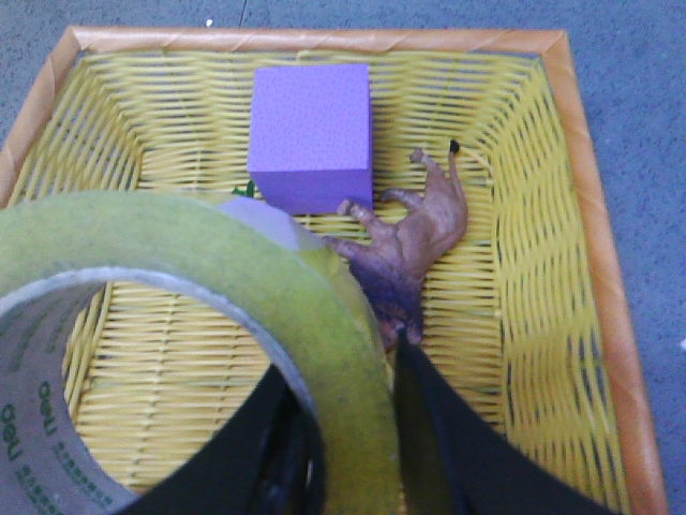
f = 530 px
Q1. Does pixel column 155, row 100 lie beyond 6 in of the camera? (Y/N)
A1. Y

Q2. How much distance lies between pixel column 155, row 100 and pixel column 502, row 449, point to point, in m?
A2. 0.295 m

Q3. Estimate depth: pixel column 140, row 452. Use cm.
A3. 25.8 cm

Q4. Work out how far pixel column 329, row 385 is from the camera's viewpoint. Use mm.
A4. 94 mm

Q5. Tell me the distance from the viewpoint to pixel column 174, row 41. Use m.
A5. 0.293 m

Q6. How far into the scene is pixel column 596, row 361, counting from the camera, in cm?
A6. 21.8 cm

